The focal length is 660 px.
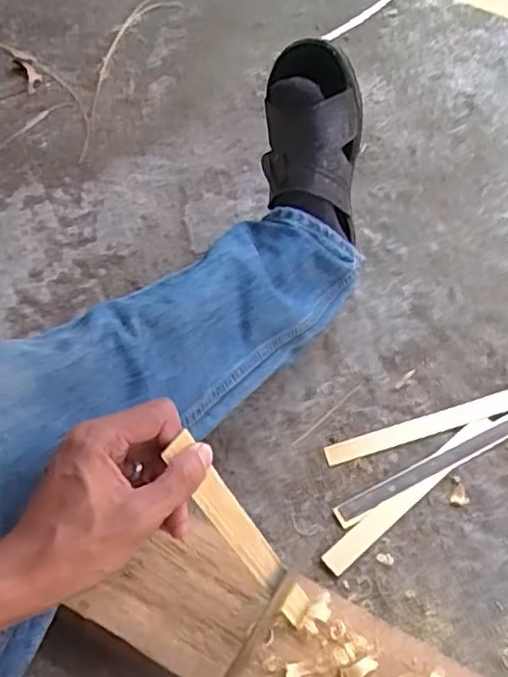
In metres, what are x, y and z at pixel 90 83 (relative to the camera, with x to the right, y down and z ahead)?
(-0.253, -0.394, 1.022)

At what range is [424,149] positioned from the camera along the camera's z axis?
903 millimetres

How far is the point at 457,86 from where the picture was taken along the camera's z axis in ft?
3.21

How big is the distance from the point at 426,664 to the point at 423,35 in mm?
925

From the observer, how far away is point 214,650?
520 millimetres

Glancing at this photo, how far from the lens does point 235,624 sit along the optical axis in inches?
20.87

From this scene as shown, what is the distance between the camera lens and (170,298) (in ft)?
1.80

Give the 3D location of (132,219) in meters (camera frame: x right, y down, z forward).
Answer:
(-0.158, -0.155, 0.859)

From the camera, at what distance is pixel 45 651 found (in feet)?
1.84

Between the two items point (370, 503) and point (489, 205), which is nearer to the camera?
point (370, 503)

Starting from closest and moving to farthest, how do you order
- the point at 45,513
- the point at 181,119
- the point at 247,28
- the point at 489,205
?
the point at 45,513
the point at 489,205
the point at 181,119
the point at 247,28

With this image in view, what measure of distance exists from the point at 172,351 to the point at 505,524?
35.4 centimetres

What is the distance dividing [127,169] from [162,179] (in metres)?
0.05

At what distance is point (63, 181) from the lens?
0.90 m

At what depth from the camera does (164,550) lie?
21.90 inches

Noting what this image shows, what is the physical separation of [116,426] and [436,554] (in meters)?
0.36

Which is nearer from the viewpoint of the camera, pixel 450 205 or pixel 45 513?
pixel 45 513

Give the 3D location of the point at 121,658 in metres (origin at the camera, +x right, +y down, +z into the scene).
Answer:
(-0.111, 0.268, 0.559)

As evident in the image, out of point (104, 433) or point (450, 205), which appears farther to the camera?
point (450, 205)

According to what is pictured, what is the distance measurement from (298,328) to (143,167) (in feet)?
1.31

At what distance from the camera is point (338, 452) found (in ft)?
2.18

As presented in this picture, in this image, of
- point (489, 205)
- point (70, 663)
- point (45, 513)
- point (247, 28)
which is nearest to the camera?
point (45, 513)

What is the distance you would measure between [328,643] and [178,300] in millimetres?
294
